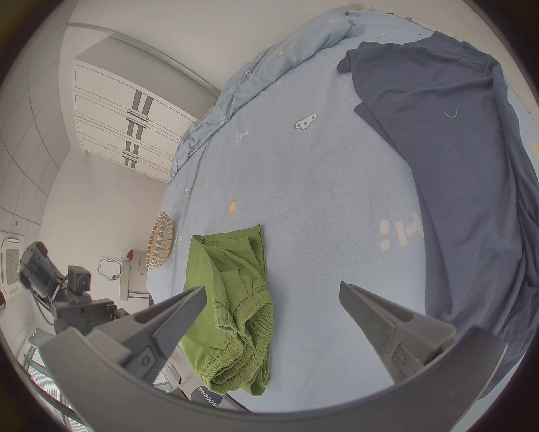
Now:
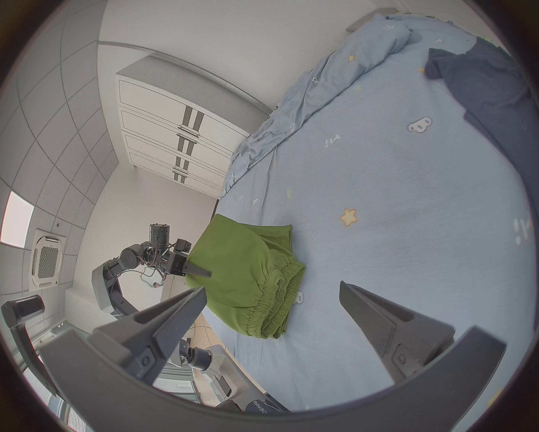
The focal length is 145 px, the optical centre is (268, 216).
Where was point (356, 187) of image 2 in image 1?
[242, 180]
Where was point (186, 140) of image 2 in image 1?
[135, 124]
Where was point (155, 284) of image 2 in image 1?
[114, 277]
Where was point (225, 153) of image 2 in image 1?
[174, 138]
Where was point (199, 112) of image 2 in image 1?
[148, 97]
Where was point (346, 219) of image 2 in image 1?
[230, 209]
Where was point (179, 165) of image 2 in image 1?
[129, 150]
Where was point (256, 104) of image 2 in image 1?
[209, 88]
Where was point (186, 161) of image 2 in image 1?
[136, 145]
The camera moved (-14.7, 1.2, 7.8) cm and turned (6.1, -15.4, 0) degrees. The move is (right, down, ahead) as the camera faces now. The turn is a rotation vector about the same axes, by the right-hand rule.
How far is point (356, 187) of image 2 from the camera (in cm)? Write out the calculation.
In image 1: (242, 180)
Lens distortion: too large to triangulate
Depth ≈ 26.4 cm
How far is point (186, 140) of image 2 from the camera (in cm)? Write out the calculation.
In image 1: (135, 124)
Lens distortion: too large to triangulate
Depth ≈ 137.2 cm
